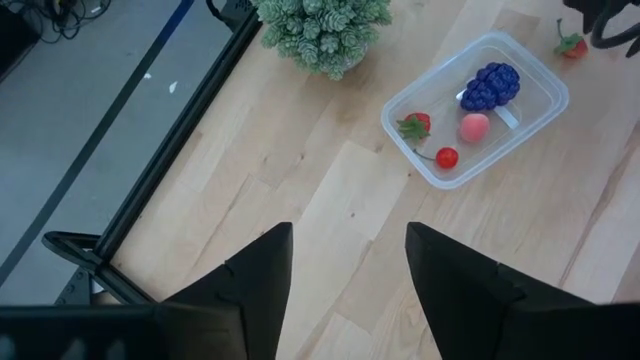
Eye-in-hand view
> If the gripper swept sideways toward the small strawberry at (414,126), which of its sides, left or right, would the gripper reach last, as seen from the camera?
right
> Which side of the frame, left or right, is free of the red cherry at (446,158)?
left
